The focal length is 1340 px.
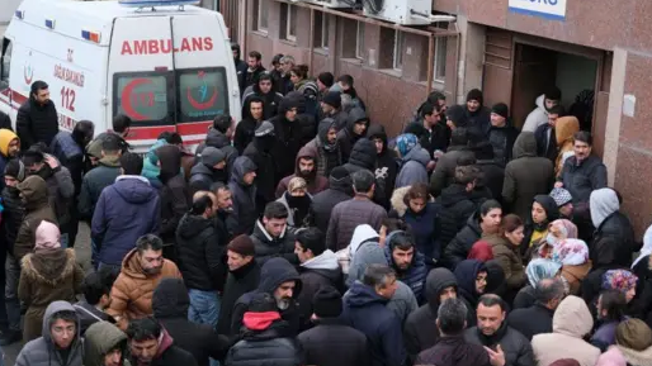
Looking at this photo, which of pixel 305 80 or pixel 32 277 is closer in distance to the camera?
pixel 32 277

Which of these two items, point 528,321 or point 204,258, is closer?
point 528,321

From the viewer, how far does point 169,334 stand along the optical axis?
26.1ft

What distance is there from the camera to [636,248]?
11.6 m

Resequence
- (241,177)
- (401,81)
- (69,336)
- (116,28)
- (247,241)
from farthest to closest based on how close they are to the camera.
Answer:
1. (401,81)
2. (116,28)
3. (241,177)
4. (247,241)
5. (69,336)

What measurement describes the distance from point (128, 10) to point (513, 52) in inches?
174

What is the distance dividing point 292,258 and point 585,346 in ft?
8.88

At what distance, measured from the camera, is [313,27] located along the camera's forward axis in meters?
19.5

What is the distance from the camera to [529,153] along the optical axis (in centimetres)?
1265

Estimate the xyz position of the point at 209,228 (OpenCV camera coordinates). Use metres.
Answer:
(-0.90, 0.36, 10.42)

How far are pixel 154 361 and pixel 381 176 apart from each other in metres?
5.80

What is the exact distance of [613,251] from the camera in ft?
32.3

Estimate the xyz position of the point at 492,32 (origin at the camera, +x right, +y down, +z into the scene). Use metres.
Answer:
(1.96, -1.78, 15.86)

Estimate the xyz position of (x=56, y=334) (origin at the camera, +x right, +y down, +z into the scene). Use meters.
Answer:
(-1.56, 0.88, 7.73)

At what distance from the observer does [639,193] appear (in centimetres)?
1315

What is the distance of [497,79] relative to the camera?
15.7 m

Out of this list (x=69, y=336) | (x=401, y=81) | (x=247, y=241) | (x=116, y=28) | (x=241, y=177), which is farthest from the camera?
(x=401, y=81)

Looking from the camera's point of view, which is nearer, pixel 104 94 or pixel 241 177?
pixel 241 177

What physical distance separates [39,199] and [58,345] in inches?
135

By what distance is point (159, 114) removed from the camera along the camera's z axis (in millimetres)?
14147

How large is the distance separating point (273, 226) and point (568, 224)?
2.32 m

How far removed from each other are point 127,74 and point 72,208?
2056 mm

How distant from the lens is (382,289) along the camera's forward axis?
840cm
